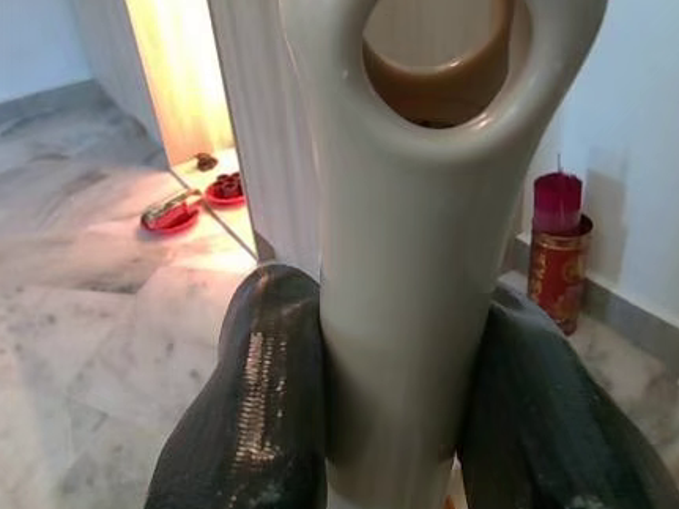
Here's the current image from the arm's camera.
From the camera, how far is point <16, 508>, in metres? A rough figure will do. 0.95
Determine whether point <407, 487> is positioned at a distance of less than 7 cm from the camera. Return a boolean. False
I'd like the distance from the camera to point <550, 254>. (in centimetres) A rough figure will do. 106
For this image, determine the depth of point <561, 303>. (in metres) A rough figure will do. 1.11
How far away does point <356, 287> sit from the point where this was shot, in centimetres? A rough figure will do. 7
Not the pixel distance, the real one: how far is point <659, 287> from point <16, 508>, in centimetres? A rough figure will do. 106
